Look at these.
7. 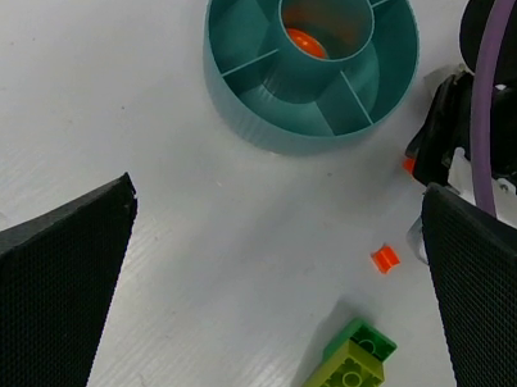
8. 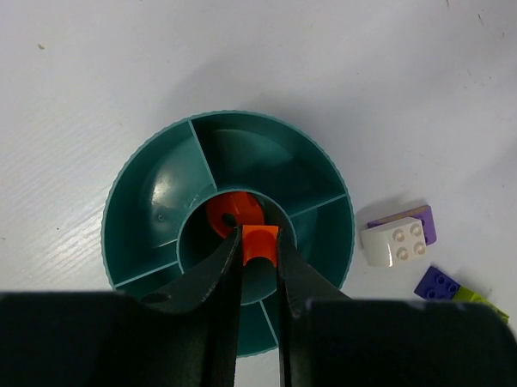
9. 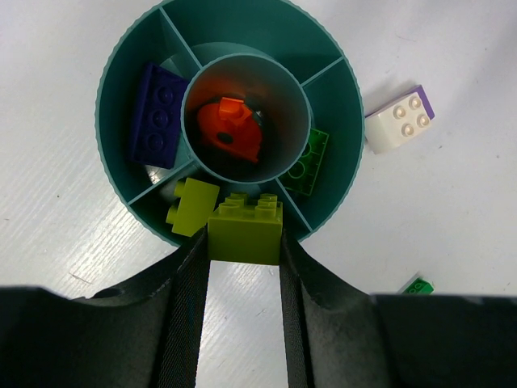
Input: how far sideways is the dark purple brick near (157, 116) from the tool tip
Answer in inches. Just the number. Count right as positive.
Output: -2.4
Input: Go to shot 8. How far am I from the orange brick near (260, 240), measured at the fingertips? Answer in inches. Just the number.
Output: 0.4
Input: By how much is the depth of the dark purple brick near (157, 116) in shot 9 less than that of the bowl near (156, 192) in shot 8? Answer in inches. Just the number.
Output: 1.8
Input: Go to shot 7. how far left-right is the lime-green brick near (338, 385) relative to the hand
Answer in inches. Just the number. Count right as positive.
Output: 1.4
